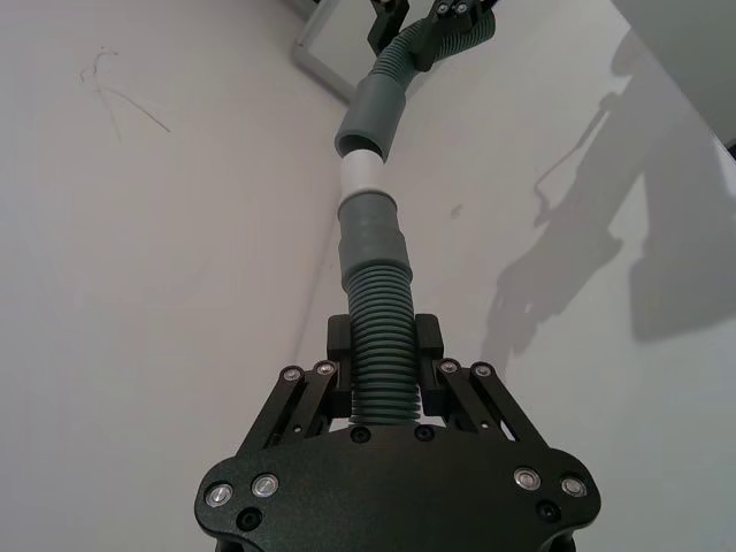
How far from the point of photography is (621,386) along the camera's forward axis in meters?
0.21

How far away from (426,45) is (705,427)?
20.8 centimetres

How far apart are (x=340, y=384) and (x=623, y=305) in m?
0.17

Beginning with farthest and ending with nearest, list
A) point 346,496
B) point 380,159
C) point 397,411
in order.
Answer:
point 380,159, point 397,411, point 346,496

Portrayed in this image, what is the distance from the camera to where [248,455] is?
0.10 metres

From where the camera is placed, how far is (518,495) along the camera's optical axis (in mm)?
88

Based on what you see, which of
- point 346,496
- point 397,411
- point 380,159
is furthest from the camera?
point 380,159

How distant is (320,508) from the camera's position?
8.5 cm

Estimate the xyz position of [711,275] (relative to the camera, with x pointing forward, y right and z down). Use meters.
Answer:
(0.210, 0.161, -0.001)

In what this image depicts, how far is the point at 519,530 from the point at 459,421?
4.8 centimetres

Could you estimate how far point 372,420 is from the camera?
0.444 feet

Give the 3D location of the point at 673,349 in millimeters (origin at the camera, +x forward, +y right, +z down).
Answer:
(200, 137, 32)

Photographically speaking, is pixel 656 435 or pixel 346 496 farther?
pixel 656 435

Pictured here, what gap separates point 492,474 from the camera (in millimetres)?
92

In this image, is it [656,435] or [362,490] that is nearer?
[362,490]

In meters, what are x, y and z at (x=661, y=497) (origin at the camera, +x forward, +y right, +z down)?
(0.165, 0.108, 0.081)

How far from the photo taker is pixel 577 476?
9.5 centimetres

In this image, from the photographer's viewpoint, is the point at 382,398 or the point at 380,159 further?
the point at 380,159

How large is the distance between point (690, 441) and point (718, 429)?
0.01 meters

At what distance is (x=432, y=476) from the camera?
9.2 cm

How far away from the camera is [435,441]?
10.1 centimetres

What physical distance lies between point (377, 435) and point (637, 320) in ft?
0.59

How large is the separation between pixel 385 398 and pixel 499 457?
45 mm
